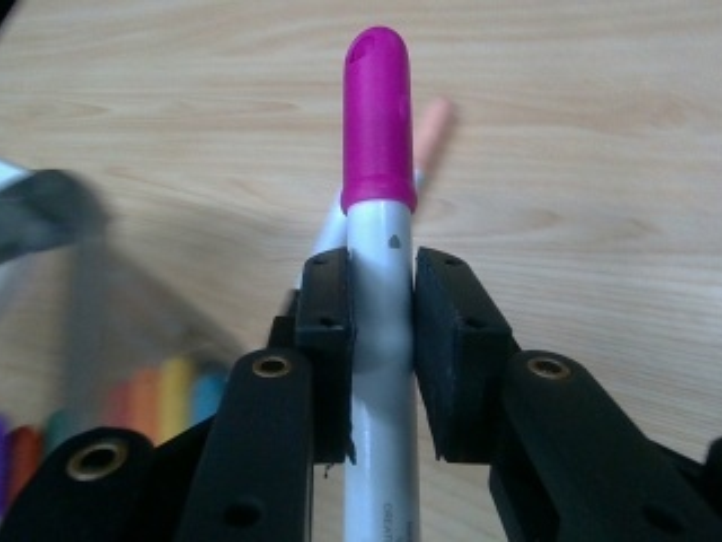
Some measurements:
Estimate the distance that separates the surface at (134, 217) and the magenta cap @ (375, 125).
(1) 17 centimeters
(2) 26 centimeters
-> 2
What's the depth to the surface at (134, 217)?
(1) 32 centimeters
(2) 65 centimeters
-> 1
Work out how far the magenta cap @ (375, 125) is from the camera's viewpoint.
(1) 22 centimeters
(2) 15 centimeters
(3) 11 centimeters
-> 3
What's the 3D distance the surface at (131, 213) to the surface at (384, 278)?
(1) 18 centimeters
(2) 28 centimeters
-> 2
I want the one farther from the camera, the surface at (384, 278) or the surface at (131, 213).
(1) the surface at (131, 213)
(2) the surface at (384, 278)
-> 1
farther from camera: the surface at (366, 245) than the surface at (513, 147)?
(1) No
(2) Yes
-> 1
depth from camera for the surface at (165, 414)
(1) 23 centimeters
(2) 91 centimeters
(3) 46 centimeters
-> 1
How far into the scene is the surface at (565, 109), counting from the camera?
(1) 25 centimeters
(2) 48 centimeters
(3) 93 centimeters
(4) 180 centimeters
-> 1
